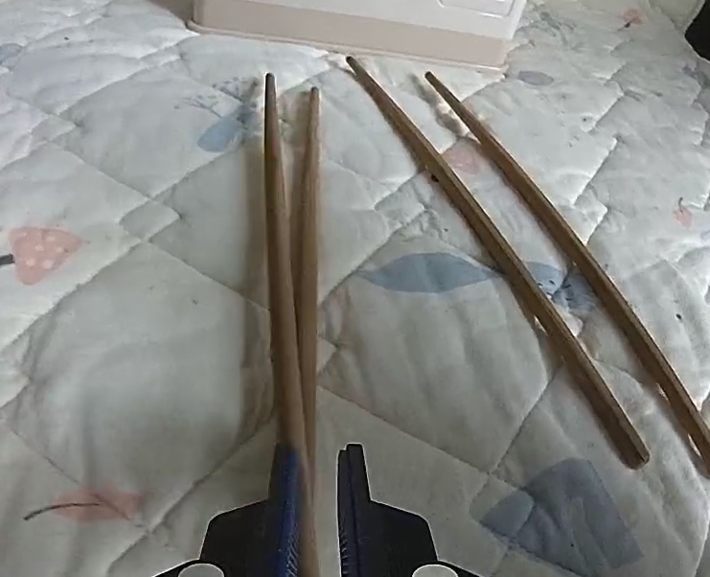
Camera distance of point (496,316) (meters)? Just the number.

0.201

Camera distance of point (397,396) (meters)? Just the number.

0.173

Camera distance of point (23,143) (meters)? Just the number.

0.216

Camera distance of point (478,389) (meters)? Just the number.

0.180

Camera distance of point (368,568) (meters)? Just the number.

0.080

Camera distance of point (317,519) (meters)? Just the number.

0.144

